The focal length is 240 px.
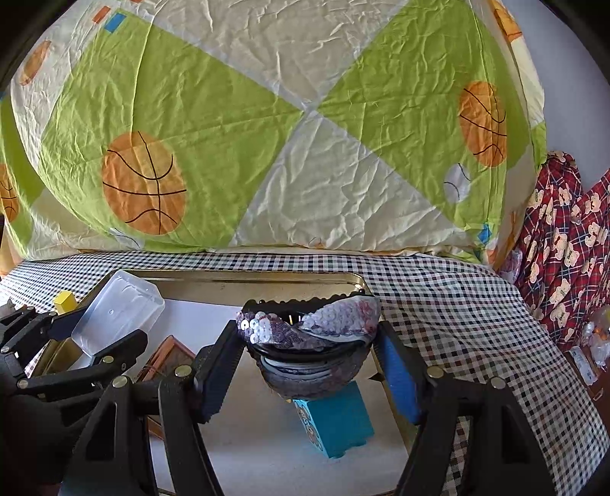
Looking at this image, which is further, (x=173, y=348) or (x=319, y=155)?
(x=319, y=155)

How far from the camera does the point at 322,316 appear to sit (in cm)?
10.0

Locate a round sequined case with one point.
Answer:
(311, 343)

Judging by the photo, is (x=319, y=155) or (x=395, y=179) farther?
(x=395, y=179)

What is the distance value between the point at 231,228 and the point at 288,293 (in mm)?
139

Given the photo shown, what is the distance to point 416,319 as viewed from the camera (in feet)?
0.788

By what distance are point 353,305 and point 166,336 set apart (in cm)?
19.1

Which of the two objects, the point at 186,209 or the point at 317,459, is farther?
the point at 186,209

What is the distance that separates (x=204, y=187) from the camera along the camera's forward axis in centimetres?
27.7

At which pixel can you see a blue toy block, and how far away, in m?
(336, 424), 0.103 m

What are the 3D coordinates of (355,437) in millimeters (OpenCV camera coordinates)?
(27, 96, 102)

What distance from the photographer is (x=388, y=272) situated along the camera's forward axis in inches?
12.63

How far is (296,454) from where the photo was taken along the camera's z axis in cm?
11.4

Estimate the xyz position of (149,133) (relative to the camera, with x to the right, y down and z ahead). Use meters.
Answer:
(-0.212, -0.173, 0.225)

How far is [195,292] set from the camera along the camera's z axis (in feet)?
0.754

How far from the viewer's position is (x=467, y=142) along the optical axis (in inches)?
10.95

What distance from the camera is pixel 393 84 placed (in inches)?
9.29

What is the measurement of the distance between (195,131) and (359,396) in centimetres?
32.1

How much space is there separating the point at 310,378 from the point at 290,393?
14 mm
